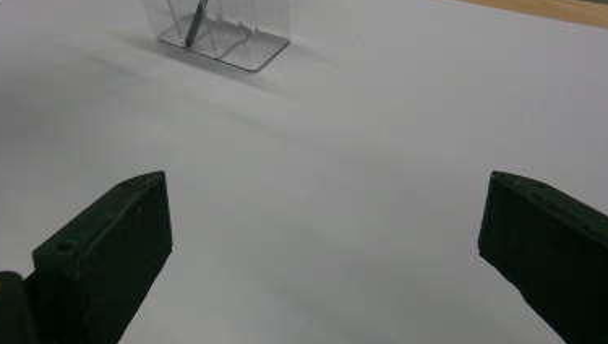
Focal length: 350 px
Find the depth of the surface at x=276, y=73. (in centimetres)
That's 29.7 centimetres.
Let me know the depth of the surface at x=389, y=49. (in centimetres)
The depth is 31.1 centimetres.
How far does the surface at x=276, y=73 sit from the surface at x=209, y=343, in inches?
Approximately 8.3 inches.
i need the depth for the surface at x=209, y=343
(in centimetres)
About 16.7 centimetres.
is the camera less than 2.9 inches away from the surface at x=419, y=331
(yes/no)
No.
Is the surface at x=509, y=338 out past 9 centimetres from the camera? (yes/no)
Yes.
